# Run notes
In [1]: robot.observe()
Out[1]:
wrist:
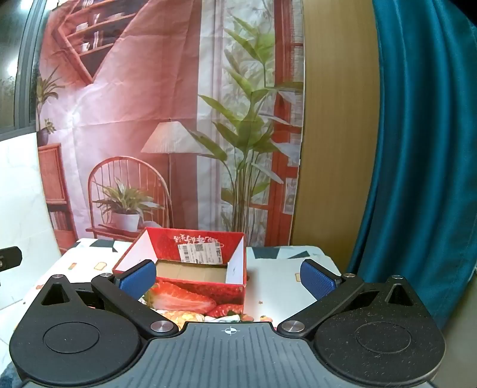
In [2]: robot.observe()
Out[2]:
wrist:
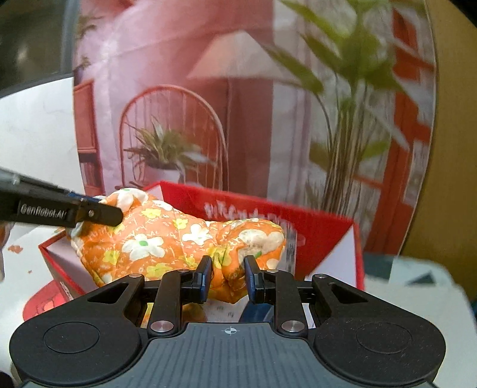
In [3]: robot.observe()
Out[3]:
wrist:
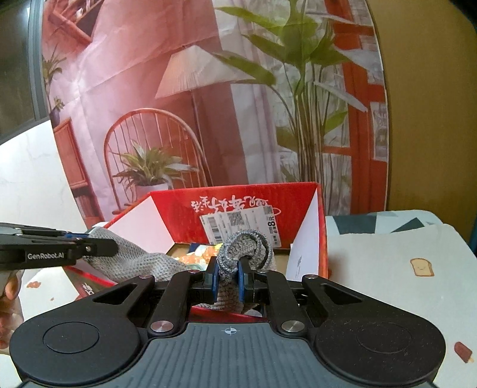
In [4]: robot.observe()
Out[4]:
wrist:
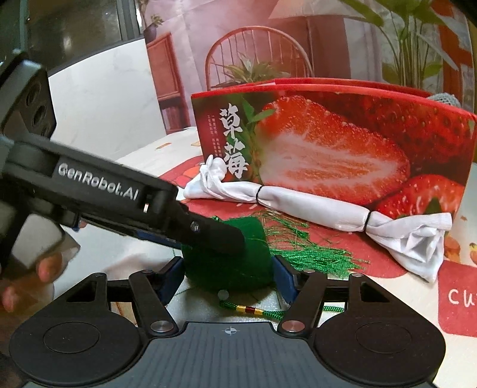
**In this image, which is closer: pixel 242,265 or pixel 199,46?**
pixel 242,265

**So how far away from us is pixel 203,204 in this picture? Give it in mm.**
281

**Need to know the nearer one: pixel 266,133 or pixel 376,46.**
pixel 266,133

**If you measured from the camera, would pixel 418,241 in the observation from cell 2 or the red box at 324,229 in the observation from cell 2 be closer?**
red box at 324,229 in the observation from cell 2

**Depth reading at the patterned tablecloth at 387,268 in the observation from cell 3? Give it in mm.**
281

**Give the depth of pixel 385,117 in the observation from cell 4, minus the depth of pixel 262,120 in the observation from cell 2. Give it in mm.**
-364

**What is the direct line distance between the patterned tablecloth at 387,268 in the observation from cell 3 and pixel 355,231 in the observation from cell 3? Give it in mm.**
121

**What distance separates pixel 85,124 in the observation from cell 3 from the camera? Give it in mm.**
692

